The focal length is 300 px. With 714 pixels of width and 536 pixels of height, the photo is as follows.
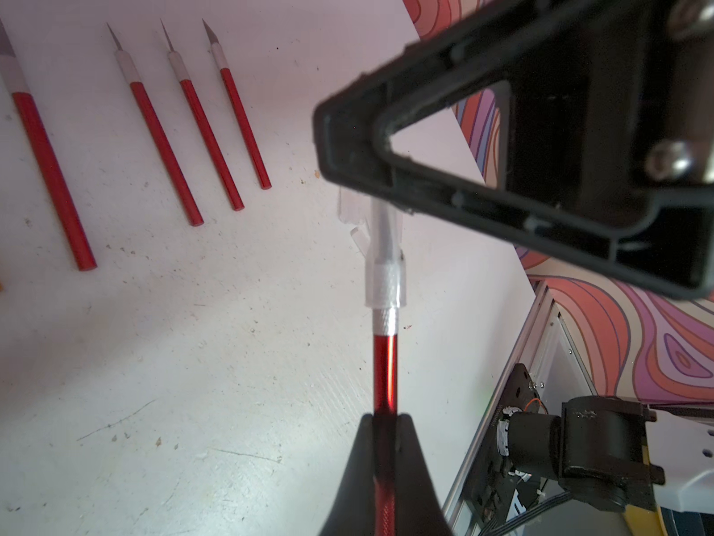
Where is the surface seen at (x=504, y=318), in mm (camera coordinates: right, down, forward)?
(220, 71, 430)

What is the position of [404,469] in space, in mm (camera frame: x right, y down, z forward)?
(12, 44, 70)

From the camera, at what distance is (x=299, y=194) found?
0.881 ft

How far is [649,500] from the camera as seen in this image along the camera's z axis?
9.22 inches

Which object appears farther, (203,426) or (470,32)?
(203,426)

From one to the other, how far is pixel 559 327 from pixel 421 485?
60.5cm

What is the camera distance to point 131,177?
199 millimetres

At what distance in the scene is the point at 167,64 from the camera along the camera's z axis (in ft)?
0.745

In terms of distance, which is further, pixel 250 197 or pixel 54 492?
pixel 250 197

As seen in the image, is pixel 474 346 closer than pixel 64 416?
No

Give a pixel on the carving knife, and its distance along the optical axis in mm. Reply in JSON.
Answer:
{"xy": [385, 371], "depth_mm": 90}

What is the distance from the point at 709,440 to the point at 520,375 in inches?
7.57

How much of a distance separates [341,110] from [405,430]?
8.0cm

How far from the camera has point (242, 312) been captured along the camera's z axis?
0.722 feet

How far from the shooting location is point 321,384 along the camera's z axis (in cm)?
24.3

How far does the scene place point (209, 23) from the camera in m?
0.254

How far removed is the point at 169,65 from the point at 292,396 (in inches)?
9.59

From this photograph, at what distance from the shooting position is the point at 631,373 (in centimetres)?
51.8
